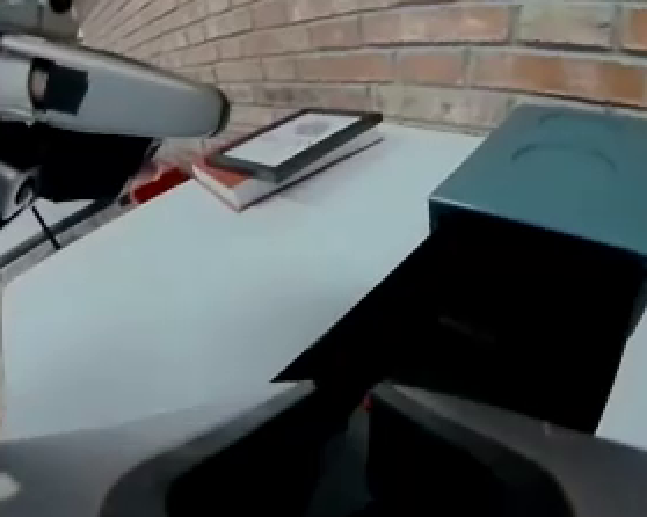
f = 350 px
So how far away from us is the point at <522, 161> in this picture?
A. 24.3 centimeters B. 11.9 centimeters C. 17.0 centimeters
A

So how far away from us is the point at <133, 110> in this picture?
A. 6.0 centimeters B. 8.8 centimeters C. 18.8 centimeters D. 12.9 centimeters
D

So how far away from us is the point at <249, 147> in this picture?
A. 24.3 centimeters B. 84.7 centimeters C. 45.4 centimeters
C

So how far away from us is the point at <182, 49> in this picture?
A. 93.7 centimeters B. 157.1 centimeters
A

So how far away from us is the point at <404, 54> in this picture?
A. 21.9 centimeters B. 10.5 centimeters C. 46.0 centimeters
C

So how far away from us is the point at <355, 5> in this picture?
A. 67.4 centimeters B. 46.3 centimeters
B

